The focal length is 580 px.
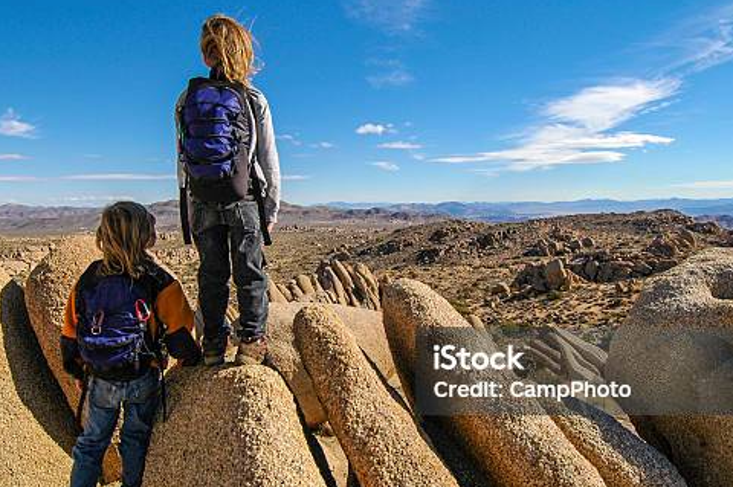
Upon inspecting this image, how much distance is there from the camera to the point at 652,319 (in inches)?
190

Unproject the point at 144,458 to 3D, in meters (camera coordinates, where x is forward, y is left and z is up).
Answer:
(3.74, 1.49, -1.44)

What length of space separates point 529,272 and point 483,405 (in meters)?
25.7

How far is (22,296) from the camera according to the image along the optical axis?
5.26 m

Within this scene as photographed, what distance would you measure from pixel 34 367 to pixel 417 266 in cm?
3844

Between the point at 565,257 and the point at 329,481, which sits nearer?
the point at 329,481

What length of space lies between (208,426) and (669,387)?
3649 mm

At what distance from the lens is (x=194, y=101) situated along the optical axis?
359cm

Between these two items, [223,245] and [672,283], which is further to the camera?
[672,283]

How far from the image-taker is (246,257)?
12.7ft

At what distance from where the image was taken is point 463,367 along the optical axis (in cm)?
412

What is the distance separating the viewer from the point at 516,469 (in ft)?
12.0

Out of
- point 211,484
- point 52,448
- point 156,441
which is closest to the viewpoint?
point 211,484

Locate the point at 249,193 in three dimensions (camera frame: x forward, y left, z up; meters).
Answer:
(3.94, 0.80, 0.34)

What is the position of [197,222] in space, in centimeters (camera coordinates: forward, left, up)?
(385, 114, 14)

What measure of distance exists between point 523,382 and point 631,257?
30.6 meters

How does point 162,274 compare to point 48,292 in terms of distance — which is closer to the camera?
point 162,274

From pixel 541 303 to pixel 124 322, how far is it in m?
23.5

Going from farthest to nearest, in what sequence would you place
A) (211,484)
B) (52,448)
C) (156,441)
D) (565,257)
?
(565,257), (52,448), (156,441), (211,484)

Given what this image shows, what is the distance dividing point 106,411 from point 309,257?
5275 centimetres

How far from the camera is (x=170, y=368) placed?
454 centimetres

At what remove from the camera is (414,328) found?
455cm

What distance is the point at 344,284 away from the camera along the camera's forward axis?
48.1 feet
